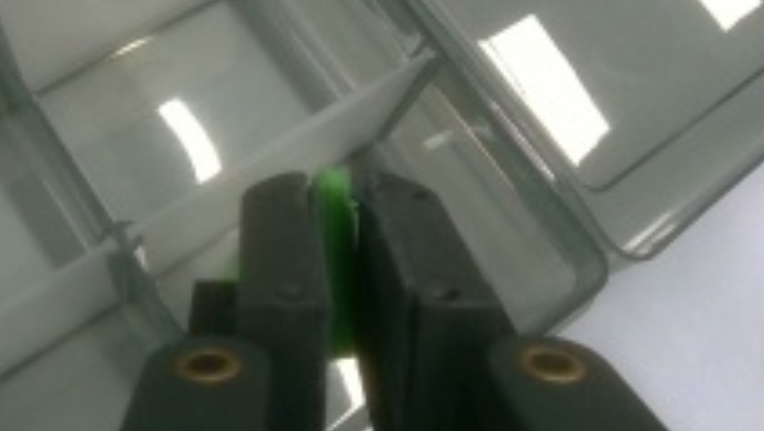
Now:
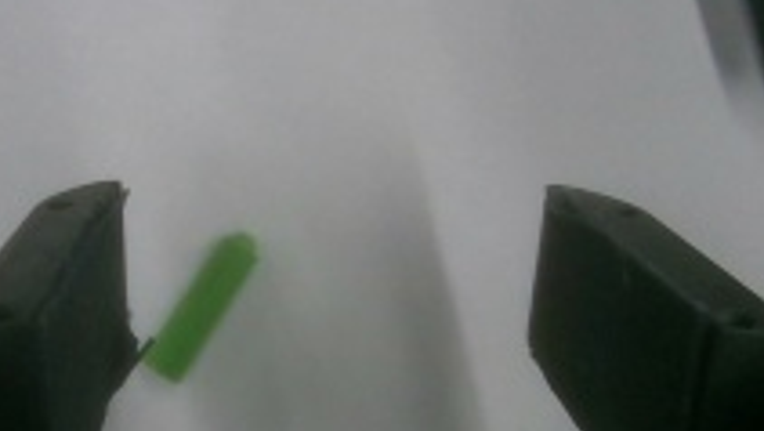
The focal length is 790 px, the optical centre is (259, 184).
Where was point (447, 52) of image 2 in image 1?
out of view
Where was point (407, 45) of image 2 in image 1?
out of view
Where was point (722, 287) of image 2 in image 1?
on the gripper
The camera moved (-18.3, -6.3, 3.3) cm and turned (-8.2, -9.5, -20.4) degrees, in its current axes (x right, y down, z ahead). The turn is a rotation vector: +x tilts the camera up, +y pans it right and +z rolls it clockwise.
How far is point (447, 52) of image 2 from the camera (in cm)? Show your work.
In image 1: out of view, so can't triangulate
Estimated depth ~ 13.6 cm
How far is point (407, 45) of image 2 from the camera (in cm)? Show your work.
In image 1: out of view, so can't triangulate
Estimated depth ~ 13.6 cm
